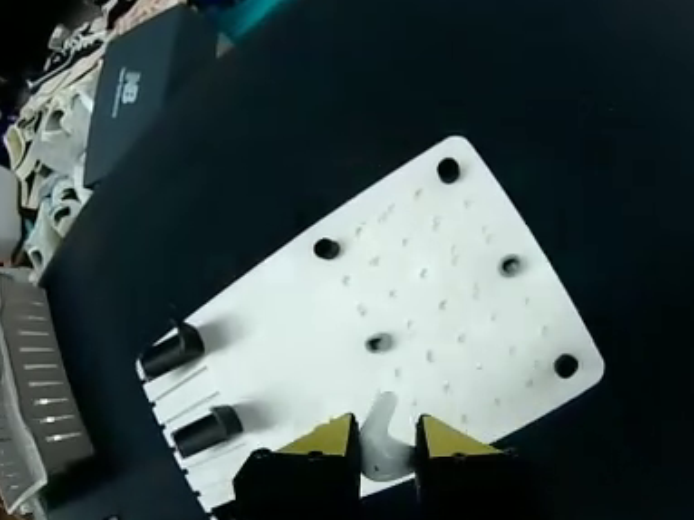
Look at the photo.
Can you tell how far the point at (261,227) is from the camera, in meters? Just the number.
0.250
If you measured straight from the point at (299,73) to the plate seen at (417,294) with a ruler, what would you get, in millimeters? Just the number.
180
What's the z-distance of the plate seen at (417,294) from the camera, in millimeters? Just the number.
201
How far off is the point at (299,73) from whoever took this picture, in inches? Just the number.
10.0
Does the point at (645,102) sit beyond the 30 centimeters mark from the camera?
Nope.
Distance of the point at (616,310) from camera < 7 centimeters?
Nope.
